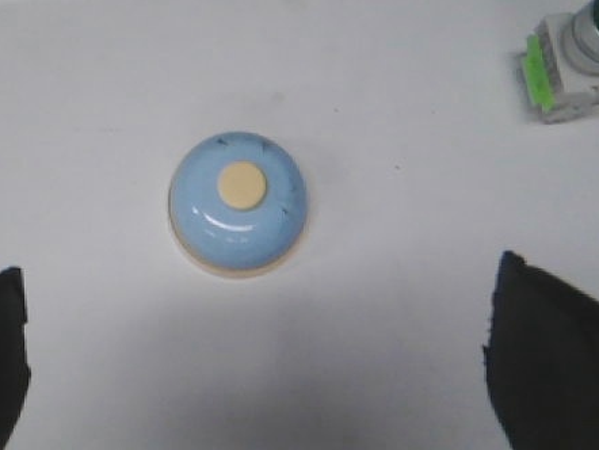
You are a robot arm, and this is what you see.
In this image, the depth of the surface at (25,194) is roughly 294 millimetres.
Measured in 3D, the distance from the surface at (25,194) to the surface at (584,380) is 264 millimetres.
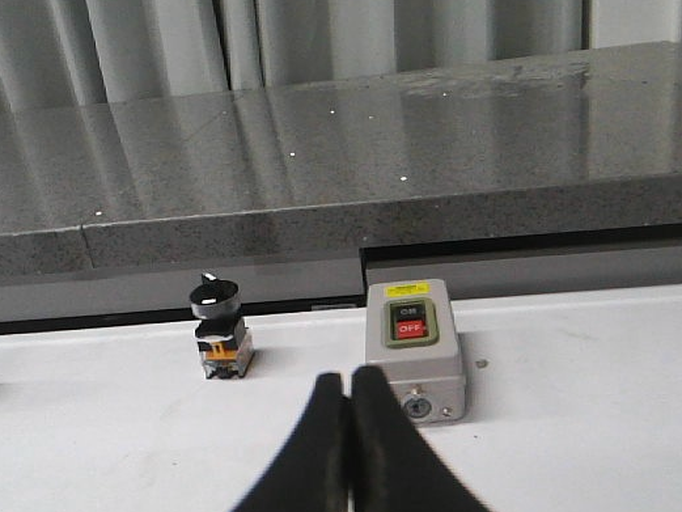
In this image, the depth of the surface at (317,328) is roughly 524 millimetres.
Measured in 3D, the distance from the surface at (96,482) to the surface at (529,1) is 984 millimetres.
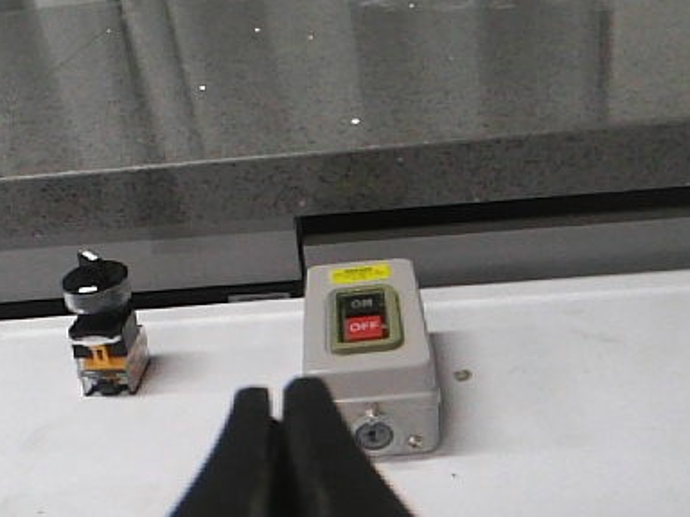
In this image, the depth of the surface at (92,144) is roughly 551 millimetres.
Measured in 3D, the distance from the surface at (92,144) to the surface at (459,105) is 233 millimetres.
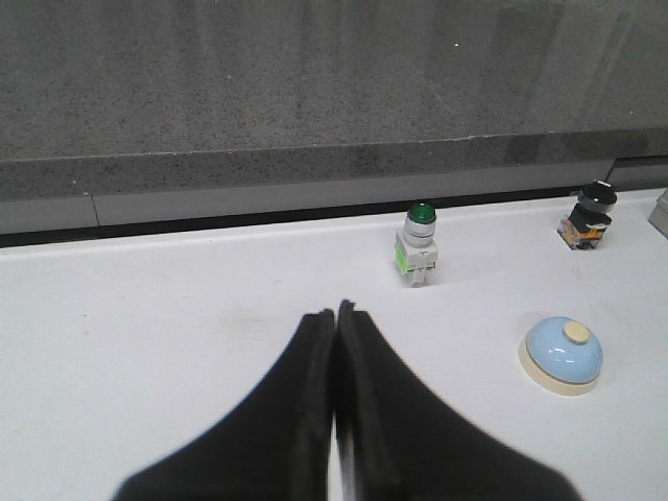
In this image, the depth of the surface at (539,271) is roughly 521 millimetres.
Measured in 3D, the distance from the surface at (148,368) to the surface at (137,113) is 252 millimetres.
